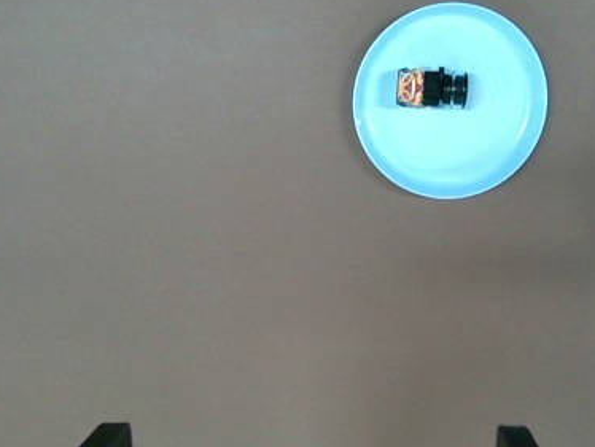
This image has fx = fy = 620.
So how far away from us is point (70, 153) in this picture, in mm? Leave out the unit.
665

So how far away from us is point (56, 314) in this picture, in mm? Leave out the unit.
709

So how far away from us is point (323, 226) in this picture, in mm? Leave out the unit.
647

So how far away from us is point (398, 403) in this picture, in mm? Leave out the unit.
679

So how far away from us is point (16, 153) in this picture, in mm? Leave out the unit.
673

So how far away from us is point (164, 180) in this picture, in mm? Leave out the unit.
658

